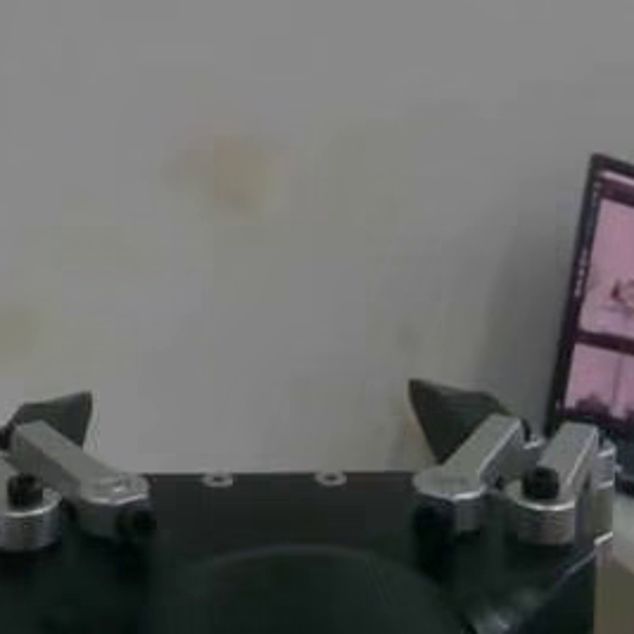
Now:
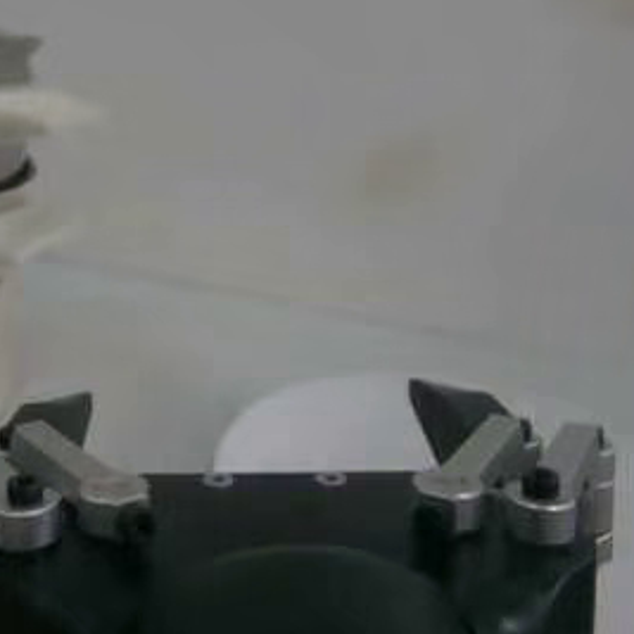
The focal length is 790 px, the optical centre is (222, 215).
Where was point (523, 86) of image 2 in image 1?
[133, 261]
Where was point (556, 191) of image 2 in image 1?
[162, 365]
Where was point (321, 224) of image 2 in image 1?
out of view
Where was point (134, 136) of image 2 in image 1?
out of view
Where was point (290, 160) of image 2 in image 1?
out of view
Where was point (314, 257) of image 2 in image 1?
out of view
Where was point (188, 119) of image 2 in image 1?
out of view
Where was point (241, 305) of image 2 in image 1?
out of view
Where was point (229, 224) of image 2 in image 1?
out of view
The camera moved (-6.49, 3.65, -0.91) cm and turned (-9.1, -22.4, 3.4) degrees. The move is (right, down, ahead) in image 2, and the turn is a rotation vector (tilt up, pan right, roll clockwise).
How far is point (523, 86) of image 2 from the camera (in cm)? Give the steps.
Same point in image 1: (133, 261)
Lens distortion: small
With the camera's turn undone = (133, 261) rotated by (9.1, 22.4, -3.4) degrees = (448, 129)
Parallax in x = 448 − 523 = -75 px
Pixels from centre = 448 − 222 = 226 px
Depth = (focal length × move right − pixels from centre × move ahead) / parallax = (790 × (-6.49) − 226 × (-0.91)) / (-75) = (-5127.1 − (-205.66)) / (-75) = -4921.44 / (-75) = 65.6 cm
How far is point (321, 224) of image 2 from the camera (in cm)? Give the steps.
Same point in image 1: out of view, so can't triangulate
Depth by eye ≈ 69.5 cm
